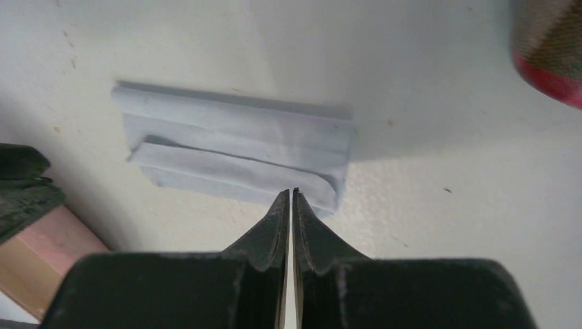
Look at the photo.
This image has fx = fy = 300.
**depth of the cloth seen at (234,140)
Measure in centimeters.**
16.7 centimeters

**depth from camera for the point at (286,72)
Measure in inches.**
5.5 inches

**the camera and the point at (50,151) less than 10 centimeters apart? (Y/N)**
N

